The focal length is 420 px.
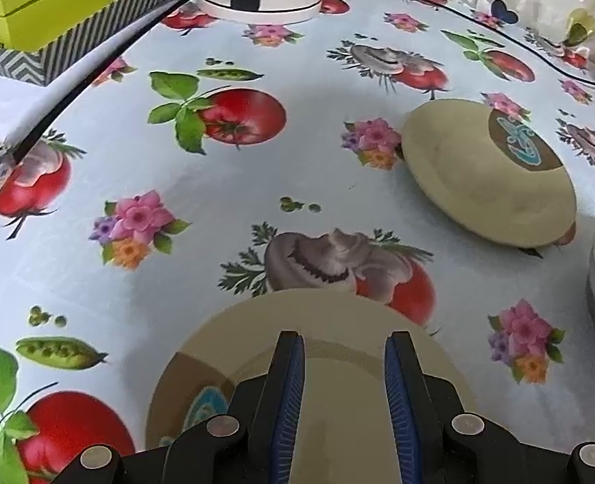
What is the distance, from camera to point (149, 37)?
357 mm

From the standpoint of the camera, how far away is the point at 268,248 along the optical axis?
242 millimetres

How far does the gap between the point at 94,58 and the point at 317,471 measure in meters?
0.389

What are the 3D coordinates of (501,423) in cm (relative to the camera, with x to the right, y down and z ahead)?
(10.8, 9.9, 19.4)

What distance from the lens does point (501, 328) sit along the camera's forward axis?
8.99 inches

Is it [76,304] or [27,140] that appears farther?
[27,140]

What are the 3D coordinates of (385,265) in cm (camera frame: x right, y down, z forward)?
(5.2, 1.4, 24.5)

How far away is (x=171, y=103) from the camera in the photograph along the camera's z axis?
306 millimetres

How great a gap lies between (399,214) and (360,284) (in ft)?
0.203

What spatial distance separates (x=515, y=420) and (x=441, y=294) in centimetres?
8.7

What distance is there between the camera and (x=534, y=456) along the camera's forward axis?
6.6 centimetres

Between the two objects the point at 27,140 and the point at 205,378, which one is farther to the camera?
the point at 27,140

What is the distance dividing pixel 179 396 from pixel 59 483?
4.31 inches

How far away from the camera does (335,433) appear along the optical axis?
0.601ft

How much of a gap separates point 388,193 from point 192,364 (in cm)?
17.2

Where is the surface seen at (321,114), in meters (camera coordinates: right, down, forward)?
(0.017, -0.099, 0.317)

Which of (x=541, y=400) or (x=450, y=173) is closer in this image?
(x=541, y=400)

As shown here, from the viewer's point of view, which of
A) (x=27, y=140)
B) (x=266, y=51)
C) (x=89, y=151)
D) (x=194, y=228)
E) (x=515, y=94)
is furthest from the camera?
(x=515, y=94)

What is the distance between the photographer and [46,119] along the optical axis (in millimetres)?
314

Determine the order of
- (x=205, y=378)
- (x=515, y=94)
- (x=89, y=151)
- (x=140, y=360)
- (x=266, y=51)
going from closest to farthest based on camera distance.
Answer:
1. (x=205, y=378)
2. (x=140, y=360)
3. (x=89, y=151)
4. (x=266, y=51)
5. (x=515, y=94)

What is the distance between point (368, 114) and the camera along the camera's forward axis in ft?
1.067

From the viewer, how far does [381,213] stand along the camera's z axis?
0.267 metres

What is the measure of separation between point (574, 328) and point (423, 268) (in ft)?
0.378
